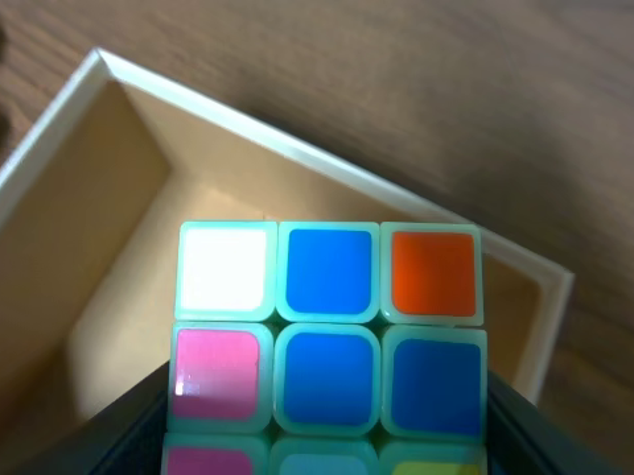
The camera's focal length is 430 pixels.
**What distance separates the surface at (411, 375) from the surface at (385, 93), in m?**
about 0.233 m

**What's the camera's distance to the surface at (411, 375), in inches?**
about 2.8 in

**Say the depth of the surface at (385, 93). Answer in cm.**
about 27.2 cm

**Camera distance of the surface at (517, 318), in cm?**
about 15.4 cm

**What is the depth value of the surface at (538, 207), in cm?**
about 25.7 cm

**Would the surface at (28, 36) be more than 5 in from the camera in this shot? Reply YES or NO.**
YES

